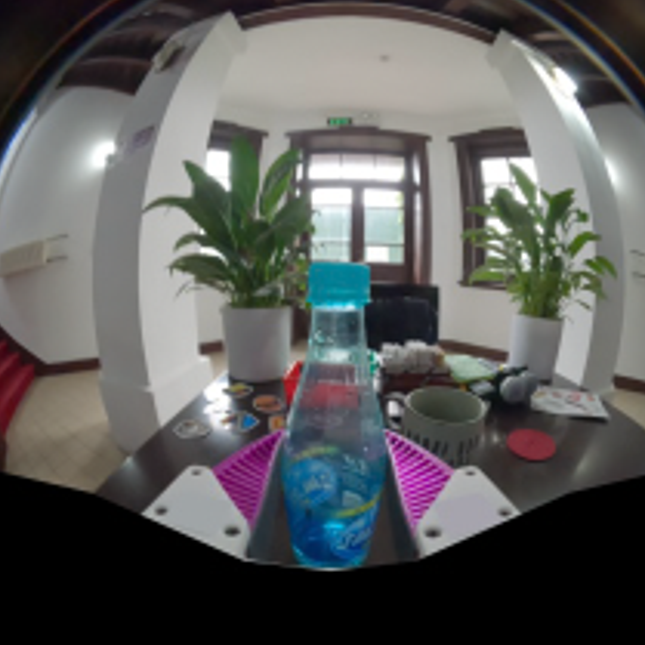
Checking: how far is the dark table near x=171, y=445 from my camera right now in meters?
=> Looks like 0.32m.
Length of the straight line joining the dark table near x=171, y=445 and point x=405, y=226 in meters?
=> 3.64m or so.
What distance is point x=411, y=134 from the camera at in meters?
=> It's roughly 2.78m from the lens.
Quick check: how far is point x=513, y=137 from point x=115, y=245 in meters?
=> My estimate is 4.02m.
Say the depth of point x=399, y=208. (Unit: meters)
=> Close to 3.39m.
